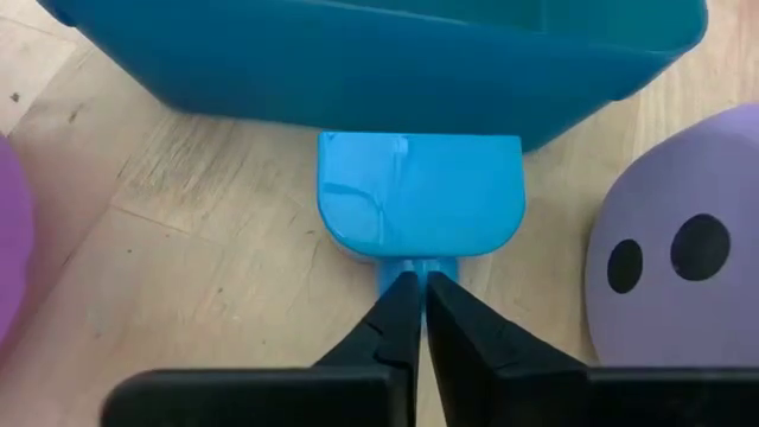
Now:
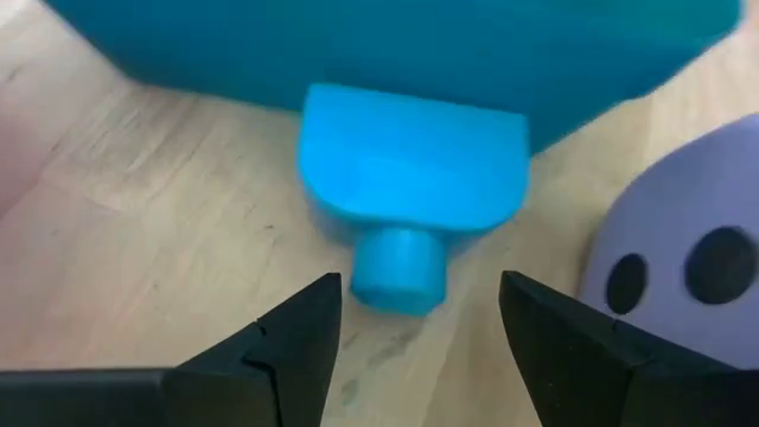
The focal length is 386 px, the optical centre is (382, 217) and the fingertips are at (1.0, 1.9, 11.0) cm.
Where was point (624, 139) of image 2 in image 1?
[618, 126]
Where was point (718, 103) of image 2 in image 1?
[698, 86]
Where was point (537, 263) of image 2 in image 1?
[546, 247]
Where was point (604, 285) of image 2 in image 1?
[606, 267]
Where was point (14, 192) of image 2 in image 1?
[91, 218]
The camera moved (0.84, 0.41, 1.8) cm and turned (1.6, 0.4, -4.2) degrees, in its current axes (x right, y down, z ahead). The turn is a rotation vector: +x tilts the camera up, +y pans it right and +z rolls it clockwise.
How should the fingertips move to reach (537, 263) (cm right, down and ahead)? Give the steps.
Match in image 1: (546, 247)
Lens distortion: small
With the camera's turn undone = (546, 247) rotated by (-1.6, -0.4, 4.2) degrees = (540, 270)
Parallax in y = 270 - 263 = 7 px, too small to triangulate
Depth by eye: about 12.7 cm
Right of the camera = (x - centre x) * depth / focal length = (537 - 382) * 12.7 / 386 = 5.1 cm
Down from the camera = (y - centre y) * depth / focal length = (263 - 217) * 12.7 / 386 = 1.5 cm
Offset = (right, down, depth) - fingertips = (5.1, 1.5, 12.7) - (1.0, 1.9, 11.0) = (4.1, -0.4, 1.7) cm
If I closed now, would that point be between the fingertips? no
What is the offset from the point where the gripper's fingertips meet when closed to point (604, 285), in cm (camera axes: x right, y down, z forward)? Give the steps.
Match in image 1: (606, 267)
Lens distortion: small
With the camera's turn undone = (606, 267) rotated by (-1.6, -0.4, 4.2) degrees = (599, 294)
Parallax in y = 294 - 285 = 9 px, too small to triangulate
Depth by eye: about 11.1 cm
Right of the camera = (x - centre x) * depth / focal length = (604 - 382) * 11.1 / 386 = 6.4 cm
Down from the camera = (y - centre y) * depth / focal length = (285 - 217) * 11.1 / 386 = 2.0 cm
Offset = (right, down, depth) - fingertips = (6.4, 2.0, 11.1) - (1.0, 1.9, 11.0) = (5.4, 0.1, 0.1) cm
If I closed now, would that point be between the fingertips? no
